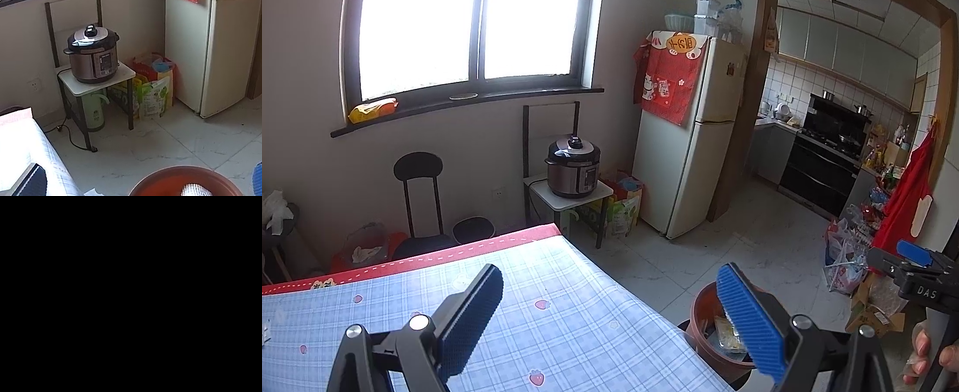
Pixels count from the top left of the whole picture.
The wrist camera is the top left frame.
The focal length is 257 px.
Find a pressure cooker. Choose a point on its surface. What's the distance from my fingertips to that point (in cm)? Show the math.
Where the fingertips would meet: at (149, 161), depth: about 12.9 cm
Pressure cooker: at (92, 53), depth: about 126.9 cm
Forward = object depth - fingertip depth = 126.9 - 12.9 = 114.0 cm
Right of the fingertips: about -28.1 cm
Down from the fingertips: about -22.6 cm
Straight-line distance = sqrt(forward^2 + right^2 + down^2) = sqrt(114.0^2 + (-28.1)^2 + (-22.6)^2) = 119.6 cm
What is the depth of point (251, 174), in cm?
133.7
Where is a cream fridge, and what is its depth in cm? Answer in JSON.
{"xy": [222, 14], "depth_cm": 135.8}
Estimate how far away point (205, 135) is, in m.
1.638
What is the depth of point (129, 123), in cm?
167.8
